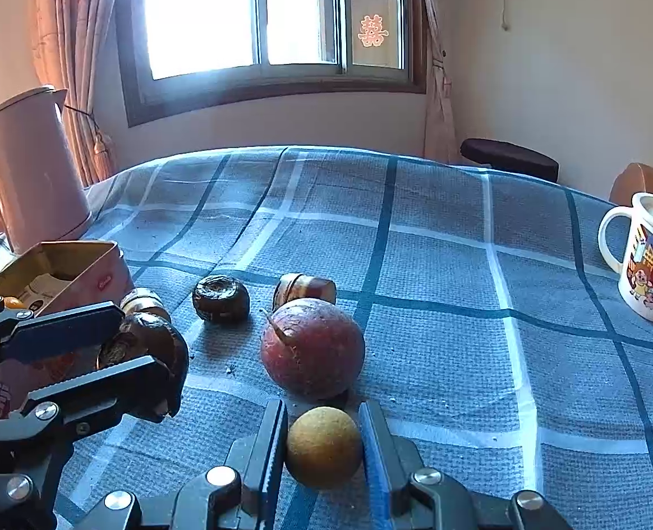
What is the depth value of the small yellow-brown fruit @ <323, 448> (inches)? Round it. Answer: 4
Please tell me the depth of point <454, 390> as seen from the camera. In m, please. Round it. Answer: 0.17
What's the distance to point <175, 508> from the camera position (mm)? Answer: 56
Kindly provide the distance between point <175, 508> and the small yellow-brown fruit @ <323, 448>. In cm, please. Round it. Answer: 5
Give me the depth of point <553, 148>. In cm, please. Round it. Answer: 182
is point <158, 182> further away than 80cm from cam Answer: nope
